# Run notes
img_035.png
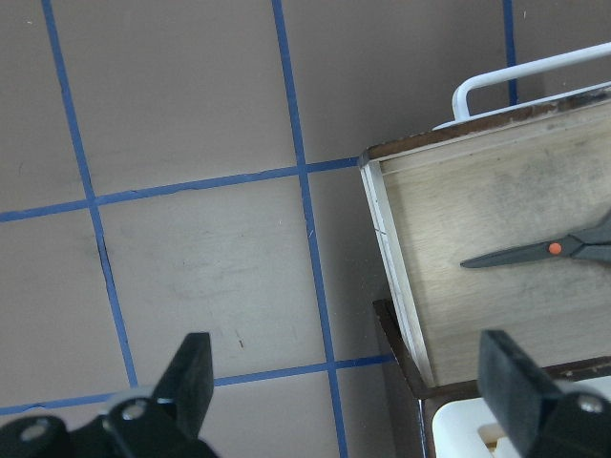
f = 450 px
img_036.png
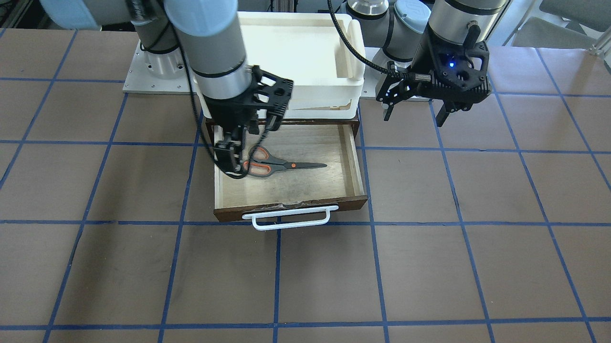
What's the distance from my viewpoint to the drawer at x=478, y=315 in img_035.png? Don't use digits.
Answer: Thirty-nine centimetres.
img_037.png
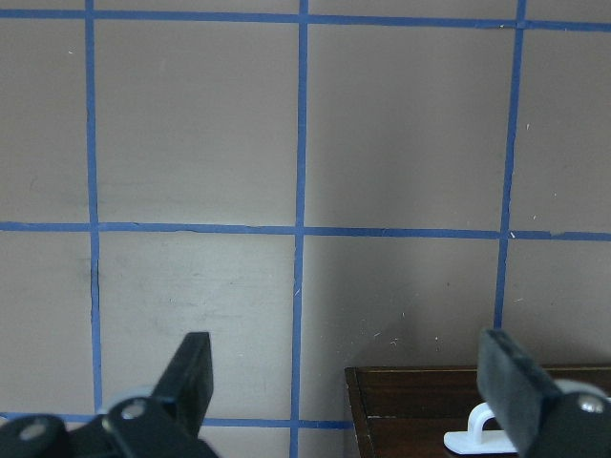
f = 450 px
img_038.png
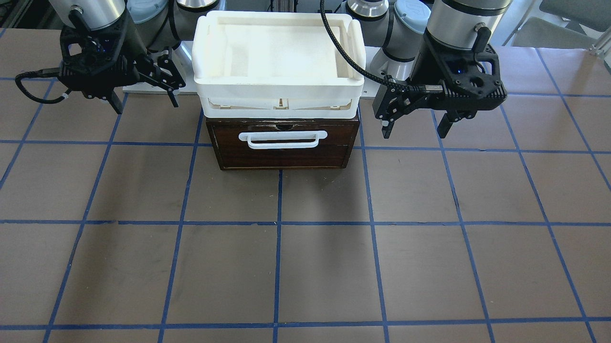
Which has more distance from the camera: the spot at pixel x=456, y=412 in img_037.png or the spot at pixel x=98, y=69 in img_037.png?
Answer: The spot at pixel x=98, y=69 in img_037.png.
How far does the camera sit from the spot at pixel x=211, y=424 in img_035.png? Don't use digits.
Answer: Fifty-five centimetres.
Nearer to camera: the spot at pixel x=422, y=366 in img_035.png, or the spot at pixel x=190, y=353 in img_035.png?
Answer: The spot at pixel x=190, y=353 in img_035.png.
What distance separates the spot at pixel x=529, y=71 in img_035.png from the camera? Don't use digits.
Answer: Thirty-five centimetres.
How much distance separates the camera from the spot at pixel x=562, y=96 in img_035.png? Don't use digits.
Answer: Thirty-four centimetres.
